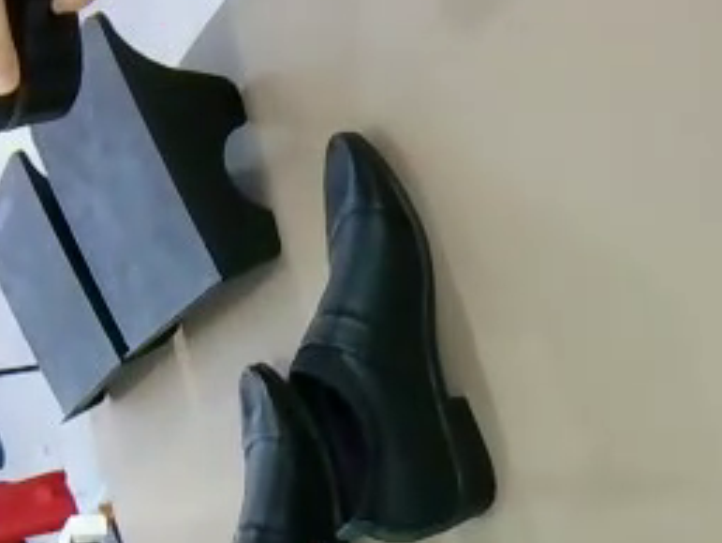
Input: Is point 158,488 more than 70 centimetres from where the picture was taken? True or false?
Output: True.
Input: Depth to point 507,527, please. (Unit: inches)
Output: Approximately 24.6 inches.
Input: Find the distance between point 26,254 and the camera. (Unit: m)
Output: Roughly 1.058 metres.
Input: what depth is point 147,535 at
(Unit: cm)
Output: 113.7 centimetres or so.
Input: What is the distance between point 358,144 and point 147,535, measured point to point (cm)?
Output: The distance is about 64.5 centimetres.
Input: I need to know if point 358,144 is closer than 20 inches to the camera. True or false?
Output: False.
